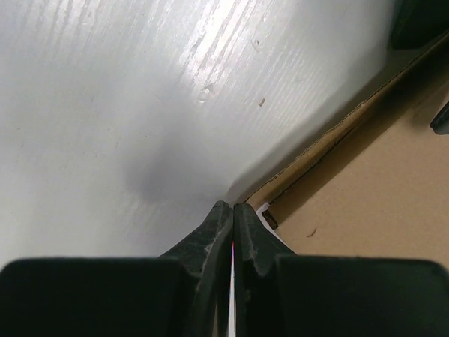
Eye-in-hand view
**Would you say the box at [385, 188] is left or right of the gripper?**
Right, as far as I can tell.

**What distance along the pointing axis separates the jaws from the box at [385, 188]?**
0.7 centimeters from the fingertips.

